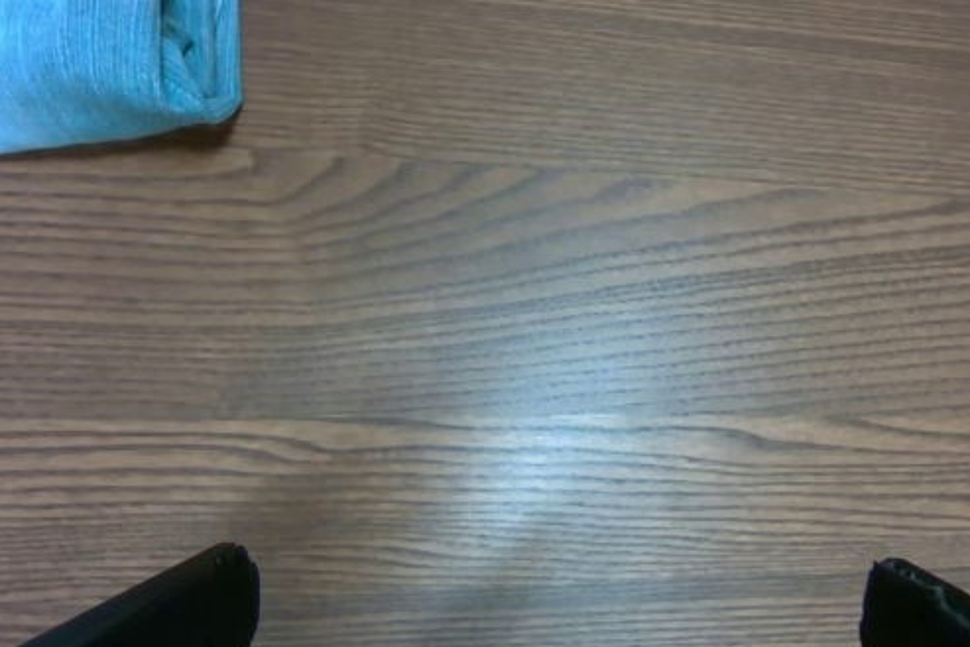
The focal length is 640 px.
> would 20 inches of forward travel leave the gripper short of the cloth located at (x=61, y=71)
no
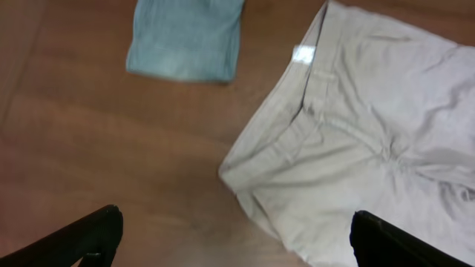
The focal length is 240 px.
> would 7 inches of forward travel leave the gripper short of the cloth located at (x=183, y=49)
yes
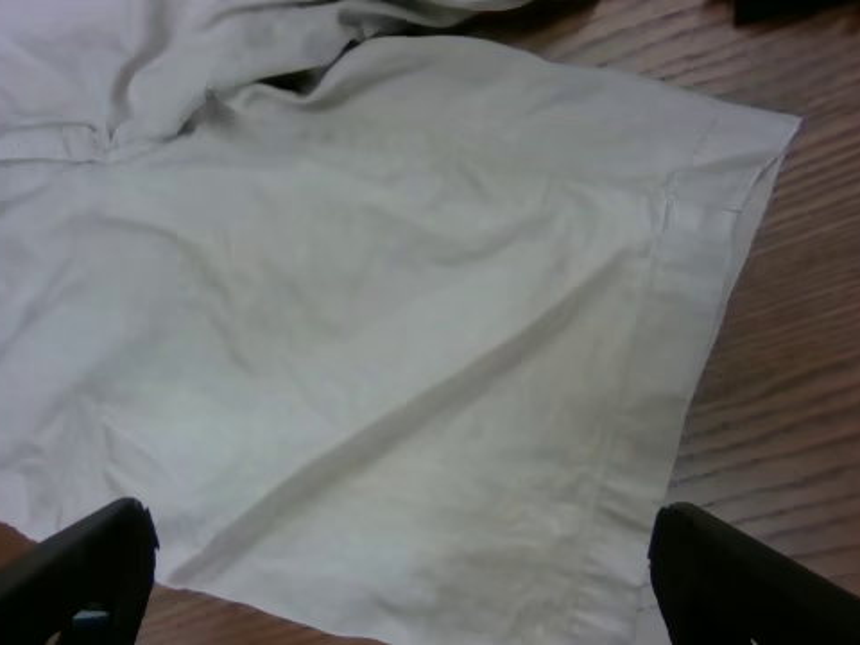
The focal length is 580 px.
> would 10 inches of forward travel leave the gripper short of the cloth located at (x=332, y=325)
no
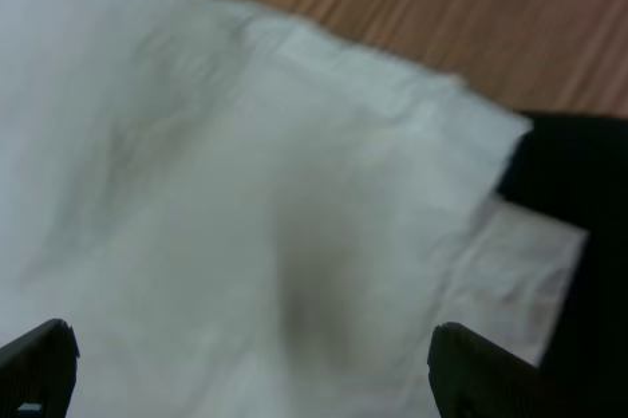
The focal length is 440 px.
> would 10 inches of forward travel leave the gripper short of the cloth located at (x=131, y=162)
no
